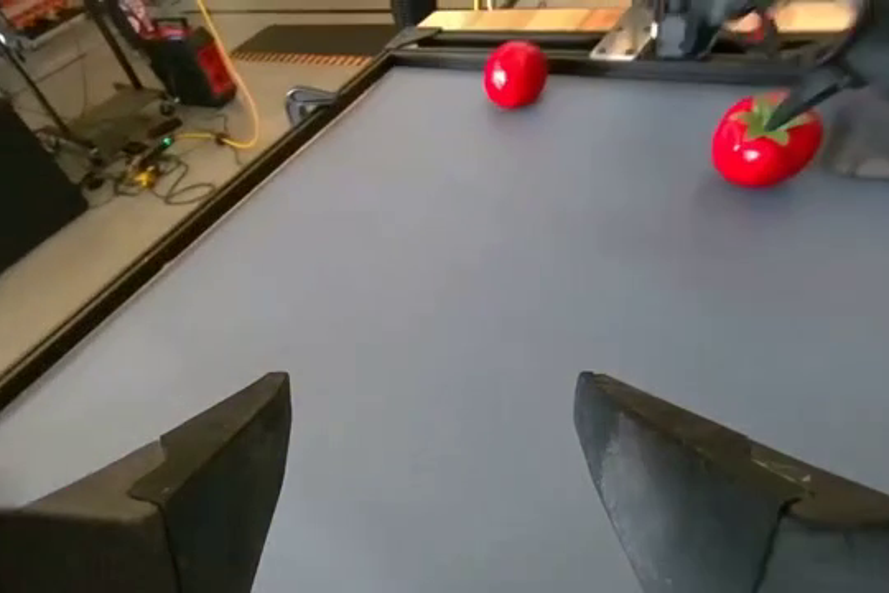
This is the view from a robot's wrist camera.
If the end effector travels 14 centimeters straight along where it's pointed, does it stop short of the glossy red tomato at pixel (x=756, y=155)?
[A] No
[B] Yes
[B]
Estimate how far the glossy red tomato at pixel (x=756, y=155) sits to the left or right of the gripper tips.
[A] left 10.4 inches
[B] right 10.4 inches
[B]
